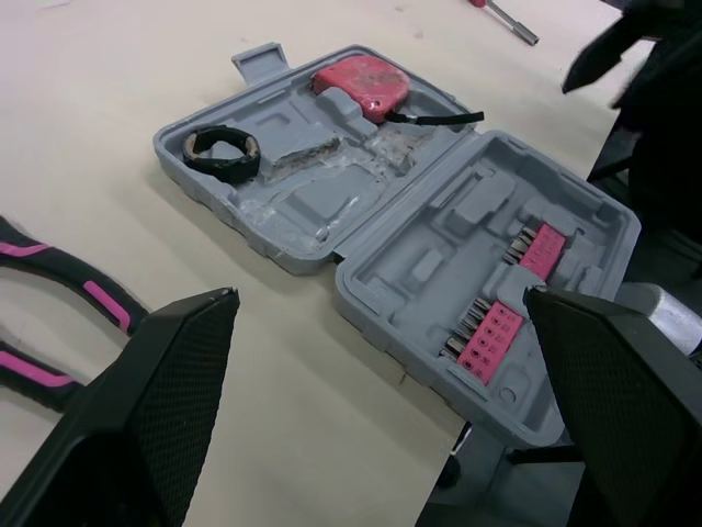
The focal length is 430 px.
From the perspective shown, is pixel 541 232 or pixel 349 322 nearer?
pixel 349 322

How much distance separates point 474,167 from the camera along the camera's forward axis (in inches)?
11.50

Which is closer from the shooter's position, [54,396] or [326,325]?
[54,396]

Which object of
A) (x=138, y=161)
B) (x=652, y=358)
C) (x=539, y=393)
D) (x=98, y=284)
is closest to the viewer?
(x=652, y=358)

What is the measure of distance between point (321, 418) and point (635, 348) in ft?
0.462

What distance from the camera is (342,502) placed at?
16.7 centimetres

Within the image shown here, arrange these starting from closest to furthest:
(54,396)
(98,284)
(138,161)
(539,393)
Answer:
(54,396), (98,284), (539,393), (138,161)

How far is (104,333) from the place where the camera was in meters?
0.184

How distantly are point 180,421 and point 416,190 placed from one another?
213 mm

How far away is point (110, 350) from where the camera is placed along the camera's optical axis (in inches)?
7.08

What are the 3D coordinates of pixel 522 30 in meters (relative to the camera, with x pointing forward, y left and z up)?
(0.487, -0.197, 0.271)

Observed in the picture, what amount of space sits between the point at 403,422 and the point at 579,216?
203 millimetres

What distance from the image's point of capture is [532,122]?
0.376 metres

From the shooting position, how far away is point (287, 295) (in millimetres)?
215

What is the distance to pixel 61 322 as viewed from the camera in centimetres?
18.3

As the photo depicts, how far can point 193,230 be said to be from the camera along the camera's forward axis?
0.226 metres

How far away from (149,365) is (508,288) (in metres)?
0.196

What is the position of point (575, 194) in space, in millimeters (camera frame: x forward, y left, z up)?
(298, -156, 50)

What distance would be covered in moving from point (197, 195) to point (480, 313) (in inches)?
6.32

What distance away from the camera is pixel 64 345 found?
0.177 metres

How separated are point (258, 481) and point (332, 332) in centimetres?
7.2

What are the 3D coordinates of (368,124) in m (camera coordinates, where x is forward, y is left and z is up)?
(0.296, -0.012, 0.098)

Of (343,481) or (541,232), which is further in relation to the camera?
(541,232)
